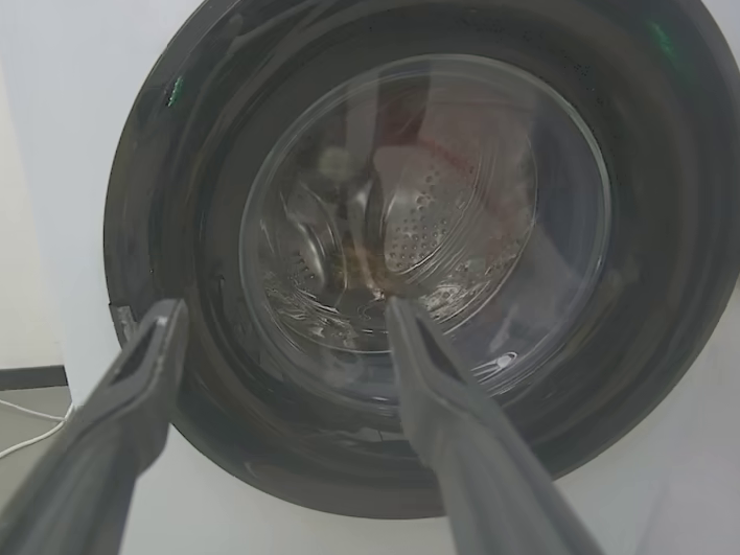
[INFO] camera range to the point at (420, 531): 0.570 m
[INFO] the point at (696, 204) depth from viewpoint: 0.425 m
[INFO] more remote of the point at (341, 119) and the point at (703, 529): the point at (703, 529)
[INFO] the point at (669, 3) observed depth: 0.348 m
